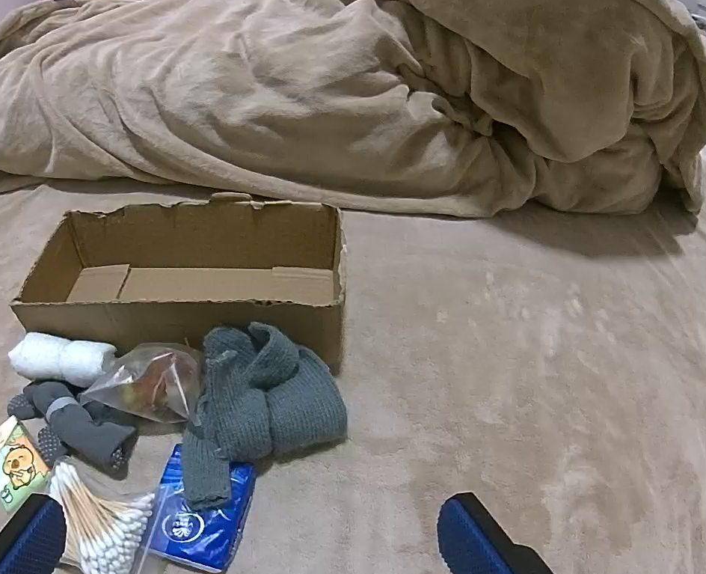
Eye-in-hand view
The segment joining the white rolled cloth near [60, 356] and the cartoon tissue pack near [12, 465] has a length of 3 inches.
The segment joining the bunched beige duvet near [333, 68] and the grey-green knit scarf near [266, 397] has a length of 13 inches.
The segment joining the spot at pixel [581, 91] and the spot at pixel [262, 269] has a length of 15 inches.
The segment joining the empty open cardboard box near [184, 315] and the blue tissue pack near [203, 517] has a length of 5 inches.
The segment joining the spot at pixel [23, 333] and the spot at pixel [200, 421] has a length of 9 inches.
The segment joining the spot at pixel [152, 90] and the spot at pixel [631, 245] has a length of 25 inches.
